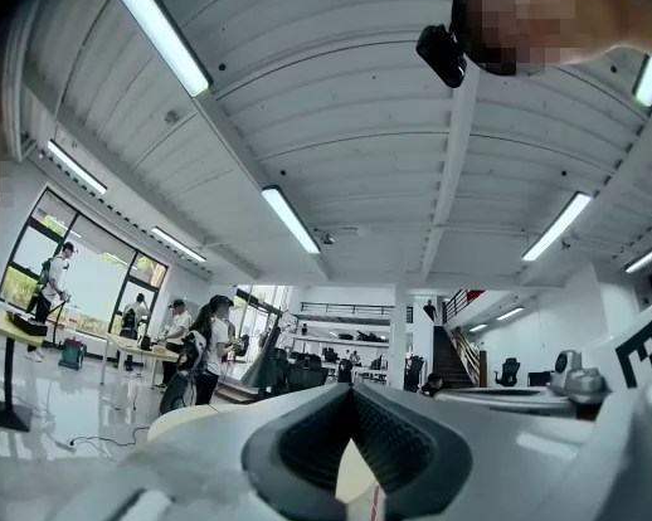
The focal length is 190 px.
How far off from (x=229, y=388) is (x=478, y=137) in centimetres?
481.3

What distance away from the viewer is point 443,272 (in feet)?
9.35

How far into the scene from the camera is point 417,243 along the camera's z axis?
235.9 cm

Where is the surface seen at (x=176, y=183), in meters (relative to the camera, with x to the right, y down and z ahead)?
(-1.797, -0.974, 1.970)

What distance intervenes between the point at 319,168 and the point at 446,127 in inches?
42.47

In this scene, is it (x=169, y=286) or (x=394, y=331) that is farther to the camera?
(x=169, y=286)

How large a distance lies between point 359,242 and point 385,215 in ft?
2.02

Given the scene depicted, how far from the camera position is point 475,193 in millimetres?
1486

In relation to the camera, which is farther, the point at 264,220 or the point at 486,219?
the point at 264,220

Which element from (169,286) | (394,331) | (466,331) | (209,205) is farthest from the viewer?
(466,331)

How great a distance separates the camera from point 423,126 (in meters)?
1.15

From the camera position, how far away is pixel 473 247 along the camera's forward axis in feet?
7.06

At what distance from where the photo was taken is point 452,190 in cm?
138.1

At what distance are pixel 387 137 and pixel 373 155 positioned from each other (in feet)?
0.62

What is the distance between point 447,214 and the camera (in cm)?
162.4

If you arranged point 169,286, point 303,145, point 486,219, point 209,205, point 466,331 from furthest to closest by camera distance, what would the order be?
point 466,331, point 169,286, point 209,205, point 486,219, point 303,145

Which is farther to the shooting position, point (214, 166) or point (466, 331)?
point (466, 331)

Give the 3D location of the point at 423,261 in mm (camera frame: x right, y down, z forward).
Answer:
(1451, -15, 2629)

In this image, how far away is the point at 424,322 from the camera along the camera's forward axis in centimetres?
412.3

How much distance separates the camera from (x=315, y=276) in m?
3.60

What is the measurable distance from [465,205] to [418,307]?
132.86 inches

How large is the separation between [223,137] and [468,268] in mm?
3519

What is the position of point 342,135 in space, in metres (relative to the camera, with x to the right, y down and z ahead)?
(0.116, -0.976, 1.362)
